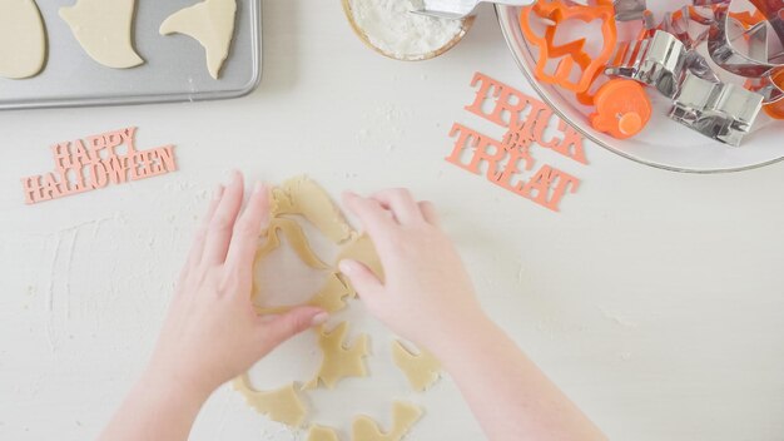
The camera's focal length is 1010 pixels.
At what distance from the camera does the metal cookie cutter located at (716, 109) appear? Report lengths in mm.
781 millimetres
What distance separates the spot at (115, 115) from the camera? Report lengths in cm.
82.3 centimetres
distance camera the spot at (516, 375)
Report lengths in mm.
753 millimetres
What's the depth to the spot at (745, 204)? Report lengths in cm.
84.9 centimetres
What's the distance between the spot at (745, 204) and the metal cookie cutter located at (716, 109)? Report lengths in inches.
4.3 inches
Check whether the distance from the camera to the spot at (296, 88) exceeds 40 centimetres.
yes
